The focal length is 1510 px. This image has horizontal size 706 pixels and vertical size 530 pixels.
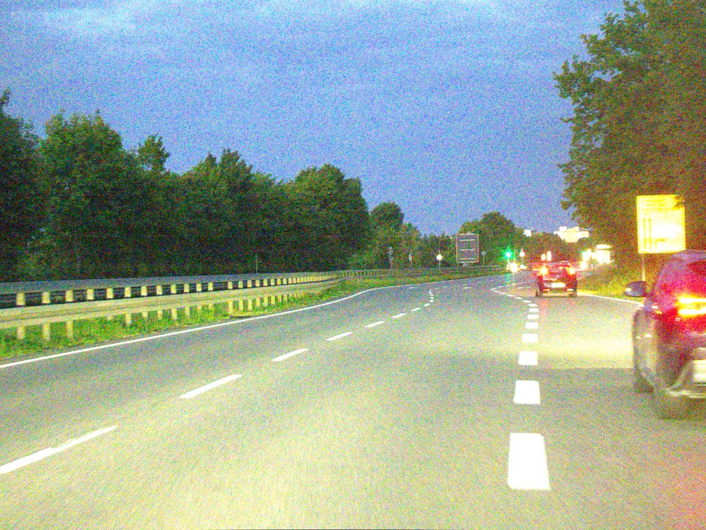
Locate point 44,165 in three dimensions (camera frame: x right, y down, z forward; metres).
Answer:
(-14.41, -4.62, 70.33)

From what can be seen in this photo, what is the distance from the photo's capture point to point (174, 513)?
8967 millimetres

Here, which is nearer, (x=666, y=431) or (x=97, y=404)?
(x=666, y=431)

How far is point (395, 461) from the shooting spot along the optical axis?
11311 mm

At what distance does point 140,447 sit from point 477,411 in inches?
163

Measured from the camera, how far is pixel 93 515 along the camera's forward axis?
889cm

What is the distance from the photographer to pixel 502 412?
15026 mm

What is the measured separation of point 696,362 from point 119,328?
18.3 m

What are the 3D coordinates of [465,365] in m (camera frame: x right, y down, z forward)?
(1.58, 1.40, 21.27)

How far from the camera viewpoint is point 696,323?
12.7 meters

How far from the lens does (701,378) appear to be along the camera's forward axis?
12.9 m

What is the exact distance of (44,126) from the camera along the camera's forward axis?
71.0 m

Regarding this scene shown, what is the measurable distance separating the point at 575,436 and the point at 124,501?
4.89 m

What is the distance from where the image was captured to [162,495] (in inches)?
377

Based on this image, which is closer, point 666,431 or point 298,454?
point 298,454

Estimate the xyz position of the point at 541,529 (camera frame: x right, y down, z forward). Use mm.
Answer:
(1056, 1469, 8487)

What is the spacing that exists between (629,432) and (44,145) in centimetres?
5974

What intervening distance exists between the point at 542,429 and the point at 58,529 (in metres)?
6.17

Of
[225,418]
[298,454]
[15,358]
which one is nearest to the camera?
[298,454]

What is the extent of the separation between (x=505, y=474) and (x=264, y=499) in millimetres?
1969

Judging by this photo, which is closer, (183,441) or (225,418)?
(183,441)

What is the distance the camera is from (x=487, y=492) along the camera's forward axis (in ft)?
32.1

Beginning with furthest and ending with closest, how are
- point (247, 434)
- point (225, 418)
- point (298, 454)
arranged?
point (225, 418) → point (247, 434) → point (298, 454)
